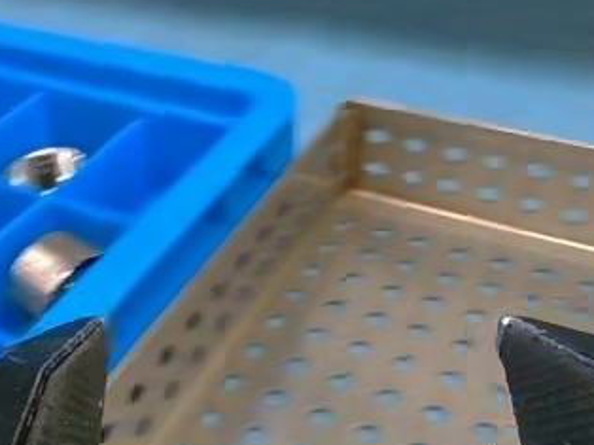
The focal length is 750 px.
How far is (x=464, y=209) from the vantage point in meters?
0.282

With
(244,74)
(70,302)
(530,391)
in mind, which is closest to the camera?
(530,391)

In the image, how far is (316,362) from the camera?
0.231m

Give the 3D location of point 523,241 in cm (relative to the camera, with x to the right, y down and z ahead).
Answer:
(8.0, 0.7, 27.3)

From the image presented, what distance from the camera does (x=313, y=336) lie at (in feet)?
0.784

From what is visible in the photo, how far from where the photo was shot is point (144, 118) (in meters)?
0.263

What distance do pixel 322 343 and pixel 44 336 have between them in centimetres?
15.2

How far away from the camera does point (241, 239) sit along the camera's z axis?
0.221m

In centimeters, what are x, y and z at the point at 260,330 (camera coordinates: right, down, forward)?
(-1.2, 3.5, 24.0)

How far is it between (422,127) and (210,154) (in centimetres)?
8.8

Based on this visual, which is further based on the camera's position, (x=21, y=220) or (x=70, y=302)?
(x=21, y=220)

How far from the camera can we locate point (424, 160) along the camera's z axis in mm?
279

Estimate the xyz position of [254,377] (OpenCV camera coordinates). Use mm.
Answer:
(-13, 48, 225)

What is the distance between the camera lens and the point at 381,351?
23.4 centimetres

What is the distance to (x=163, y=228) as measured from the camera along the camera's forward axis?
0.194 m

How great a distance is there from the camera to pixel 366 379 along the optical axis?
0.226 metres

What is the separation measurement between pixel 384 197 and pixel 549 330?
0.644ft

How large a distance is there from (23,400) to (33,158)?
208mm

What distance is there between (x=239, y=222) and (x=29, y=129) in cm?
10.5

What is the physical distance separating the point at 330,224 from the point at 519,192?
0.221 feet

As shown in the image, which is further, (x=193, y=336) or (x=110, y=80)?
(x=110, y=80)

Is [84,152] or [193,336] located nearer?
[193,336]

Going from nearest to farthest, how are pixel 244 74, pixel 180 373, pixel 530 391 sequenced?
1. pixel 530 391
2. pixel 180 373
3. pixel 244 74
